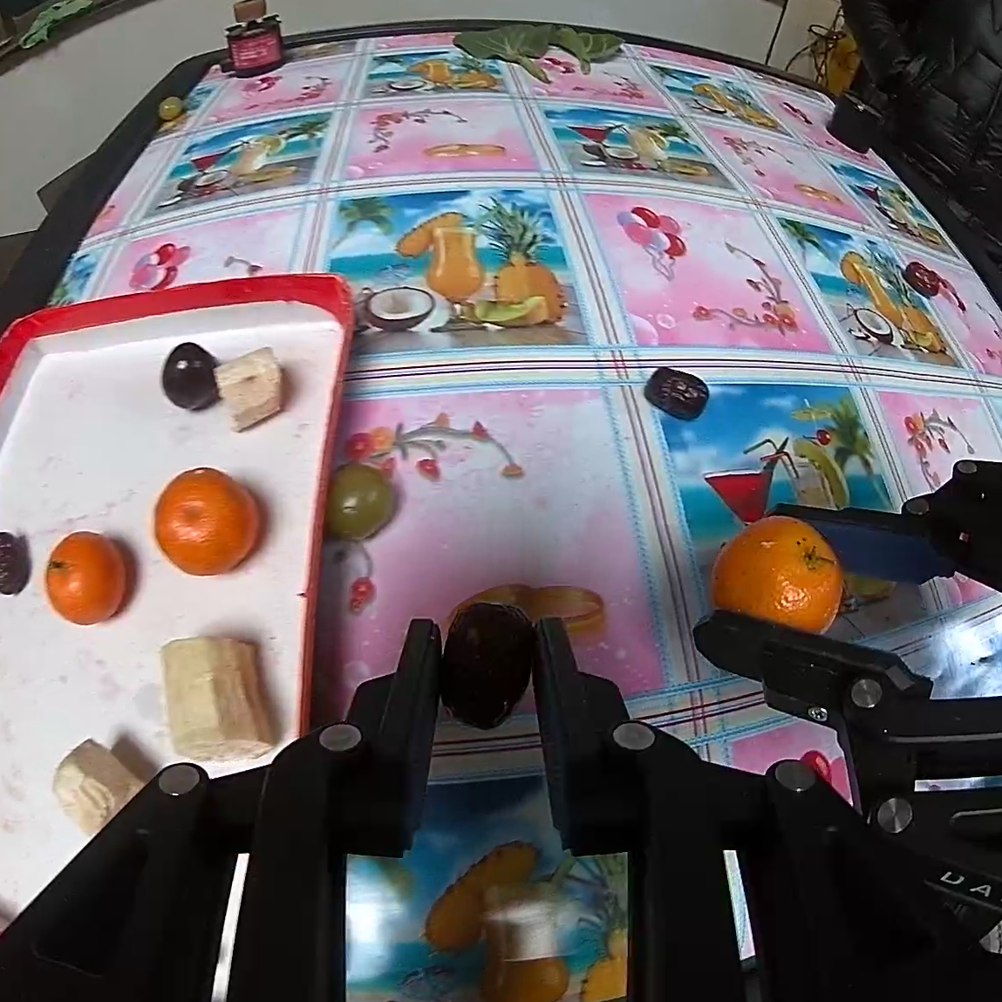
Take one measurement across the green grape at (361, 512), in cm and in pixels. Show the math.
Actual size ≈ 2.7 cm
Edges: (357, 542), (368, 464)
Apparent size = sqrt((368 - 357)^2 + (542 - 464)^2) = 79 px
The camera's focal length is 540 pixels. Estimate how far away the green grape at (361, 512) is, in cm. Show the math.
Distance from the camera = focal length * actual size / apparent size = 540 * 2.7 / 79 = 18.5 cm
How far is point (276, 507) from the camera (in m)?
0.190
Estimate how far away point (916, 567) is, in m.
0.109
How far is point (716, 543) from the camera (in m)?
0.196
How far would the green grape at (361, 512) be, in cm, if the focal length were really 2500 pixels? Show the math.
Distance from the camera = focal length * actual size / apparent size = 2500 * 2.7 / 79 = 85.4 cm
